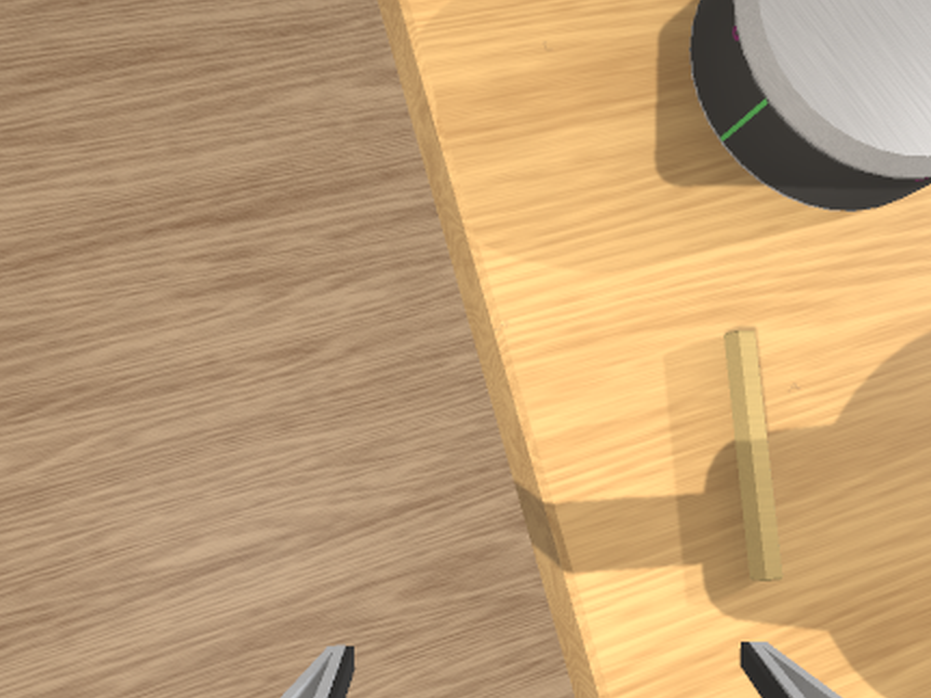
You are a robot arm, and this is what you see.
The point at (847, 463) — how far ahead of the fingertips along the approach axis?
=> In the gripper's forward direction, the gap from the tips to the point at (847, 463) measures 9.8 centimetres.
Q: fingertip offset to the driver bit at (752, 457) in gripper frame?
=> To touch the driver bit at (752, 457), the robot must shift its gripper 5.9 centimetres to the right, 1.4 centimetres up and 8.4 centimetres forward.
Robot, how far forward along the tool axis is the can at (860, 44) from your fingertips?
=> Looking down the gripper's axis, the fingertips are behind the can at (860, 44) by 8.8 centimetres.
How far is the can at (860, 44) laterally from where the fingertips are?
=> The TCP must translate sideways to align with the can at (860, 44), by 8.5 centimetres to the right.
